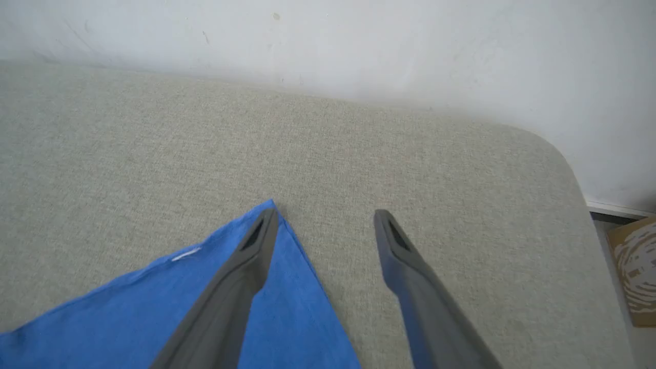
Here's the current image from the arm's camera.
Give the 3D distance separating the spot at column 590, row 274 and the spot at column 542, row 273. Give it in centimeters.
6.4
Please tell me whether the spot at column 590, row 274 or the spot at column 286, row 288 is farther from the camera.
spot at column 590, row 274
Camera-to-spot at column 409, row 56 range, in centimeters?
37.7
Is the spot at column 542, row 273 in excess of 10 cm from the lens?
yes
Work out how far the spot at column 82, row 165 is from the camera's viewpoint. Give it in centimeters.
26.5
